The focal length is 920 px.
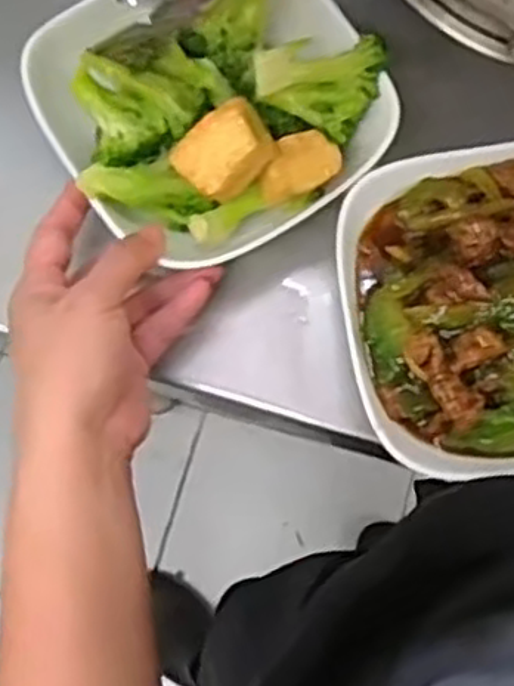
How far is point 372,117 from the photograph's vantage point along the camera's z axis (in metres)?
0.437

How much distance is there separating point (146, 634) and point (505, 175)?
253 mm

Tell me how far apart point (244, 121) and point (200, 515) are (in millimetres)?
930

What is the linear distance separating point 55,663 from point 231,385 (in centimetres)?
15.7

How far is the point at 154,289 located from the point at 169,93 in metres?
0.090

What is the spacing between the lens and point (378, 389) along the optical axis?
0.411 m

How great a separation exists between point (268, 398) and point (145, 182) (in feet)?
0.392

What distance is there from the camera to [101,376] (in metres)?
0.379

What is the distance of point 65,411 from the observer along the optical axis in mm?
368

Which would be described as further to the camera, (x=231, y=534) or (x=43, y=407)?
(x=231, y=534)

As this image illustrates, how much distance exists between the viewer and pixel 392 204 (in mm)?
431

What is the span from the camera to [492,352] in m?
0.391

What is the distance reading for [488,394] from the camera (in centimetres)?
39.4

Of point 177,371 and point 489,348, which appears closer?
point 489,348

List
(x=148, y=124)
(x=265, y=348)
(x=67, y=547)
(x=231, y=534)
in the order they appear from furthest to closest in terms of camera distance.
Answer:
(x=231, y=534) → (x=265, y=348) → (x=148, y=124) → (x=67, y=547)

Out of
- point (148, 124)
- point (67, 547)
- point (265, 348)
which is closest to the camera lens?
point (67, 547)

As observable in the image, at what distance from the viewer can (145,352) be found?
16.80 inches

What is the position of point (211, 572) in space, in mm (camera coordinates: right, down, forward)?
(-58, 304, 1266)

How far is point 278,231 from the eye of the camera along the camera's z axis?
0.440 meters

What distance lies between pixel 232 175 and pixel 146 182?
4.5cm

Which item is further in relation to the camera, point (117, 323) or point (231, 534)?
point (231, 534)

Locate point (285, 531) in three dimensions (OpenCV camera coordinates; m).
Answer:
(0.040, 0.253, 1.272)

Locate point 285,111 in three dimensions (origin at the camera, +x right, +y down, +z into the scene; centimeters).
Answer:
(1.4, -10.9, 42.9)
